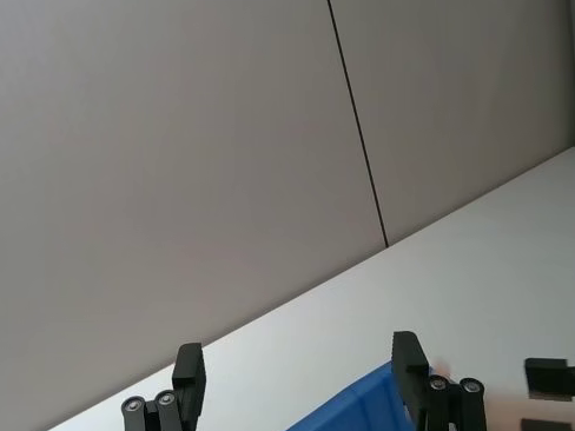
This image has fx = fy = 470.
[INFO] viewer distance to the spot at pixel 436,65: 63.5 cm
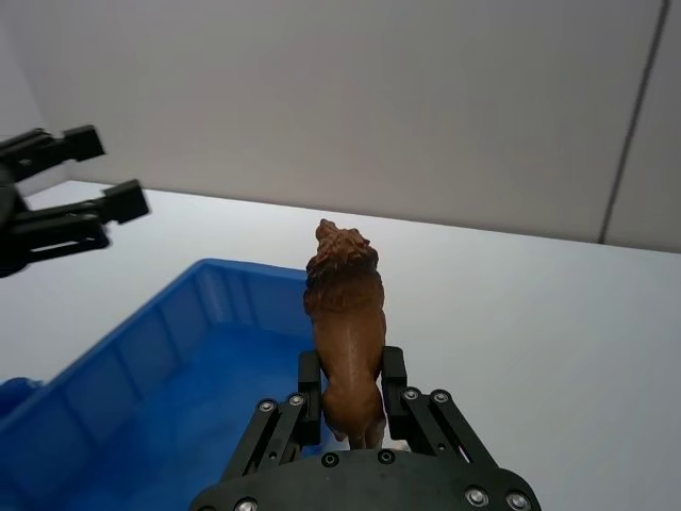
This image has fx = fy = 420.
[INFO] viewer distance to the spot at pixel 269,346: 38.5 cm
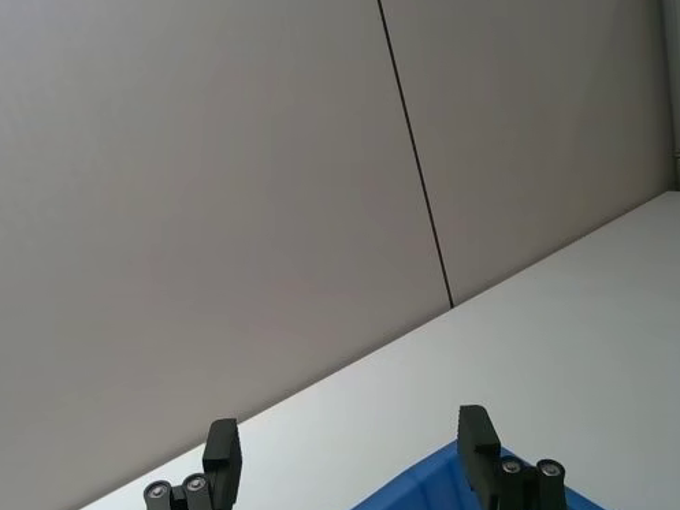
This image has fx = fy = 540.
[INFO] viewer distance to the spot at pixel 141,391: 46.9 cm
